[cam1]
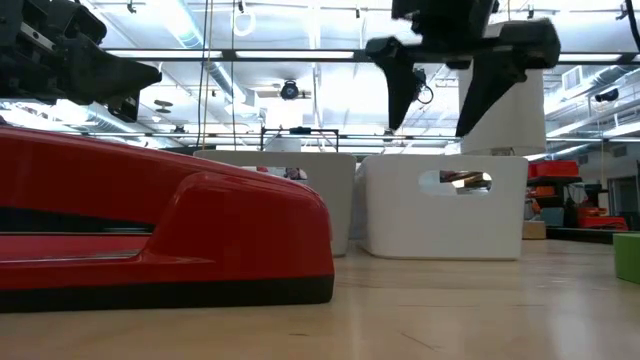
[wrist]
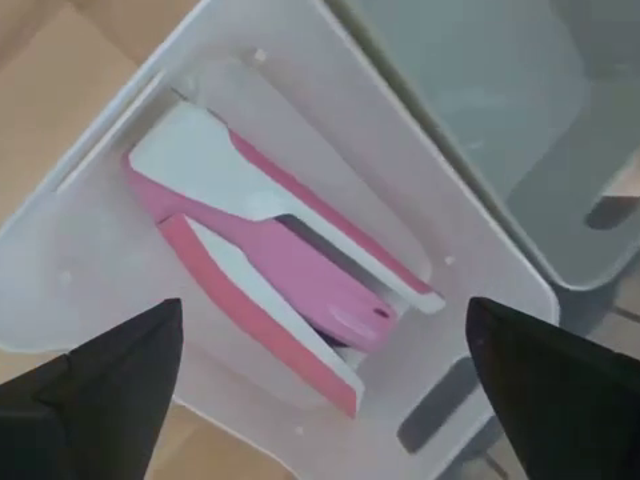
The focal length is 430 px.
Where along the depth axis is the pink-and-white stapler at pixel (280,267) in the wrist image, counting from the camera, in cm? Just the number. 19.1
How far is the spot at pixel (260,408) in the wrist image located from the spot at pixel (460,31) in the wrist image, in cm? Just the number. 21.8
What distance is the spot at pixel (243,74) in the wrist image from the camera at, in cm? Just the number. 19.3
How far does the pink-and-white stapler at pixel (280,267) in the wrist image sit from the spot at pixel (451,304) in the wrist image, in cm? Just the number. 10.3
